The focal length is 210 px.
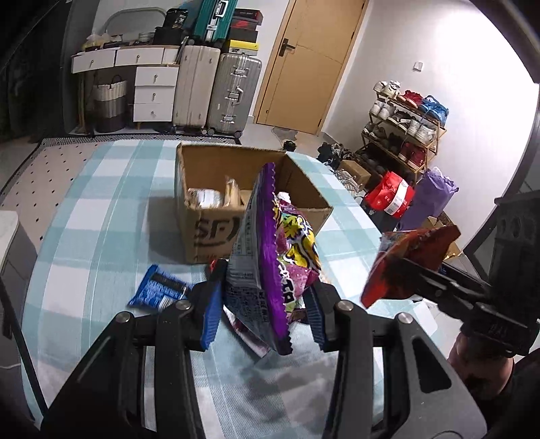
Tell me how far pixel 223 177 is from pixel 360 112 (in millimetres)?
2310

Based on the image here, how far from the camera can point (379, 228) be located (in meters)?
1.009

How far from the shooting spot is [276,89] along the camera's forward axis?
2068 millimetres

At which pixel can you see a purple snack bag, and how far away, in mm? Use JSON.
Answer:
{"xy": [270, 257], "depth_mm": 85}

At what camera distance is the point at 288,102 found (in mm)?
2228

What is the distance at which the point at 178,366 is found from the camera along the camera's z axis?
1.87 inches

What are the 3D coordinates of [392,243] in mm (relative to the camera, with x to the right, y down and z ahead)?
(88, 22, 123)

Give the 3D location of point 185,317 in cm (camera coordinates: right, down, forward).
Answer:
(-3.2, 4.2, 7.2)

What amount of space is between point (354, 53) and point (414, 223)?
2.207 metres

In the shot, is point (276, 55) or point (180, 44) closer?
point (180, 44)

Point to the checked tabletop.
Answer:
[84,230]

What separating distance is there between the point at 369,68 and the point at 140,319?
2.736m

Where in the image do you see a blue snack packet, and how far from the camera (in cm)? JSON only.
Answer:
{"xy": [159, 287], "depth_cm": 20.4}

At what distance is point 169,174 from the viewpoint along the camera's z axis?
0.406 m

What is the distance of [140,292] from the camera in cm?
19.2

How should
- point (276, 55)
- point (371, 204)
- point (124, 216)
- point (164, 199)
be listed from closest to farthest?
point (124, 216) → point (164, 199) → point (371, 204) → point (276, 55)

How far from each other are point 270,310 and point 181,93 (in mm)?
1746

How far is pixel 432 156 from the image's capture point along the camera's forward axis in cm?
123.0

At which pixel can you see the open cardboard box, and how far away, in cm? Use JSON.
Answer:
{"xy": [209, 230], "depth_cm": 23.3}

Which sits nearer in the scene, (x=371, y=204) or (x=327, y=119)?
(x=371, y=204)

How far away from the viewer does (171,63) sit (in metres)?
1.189
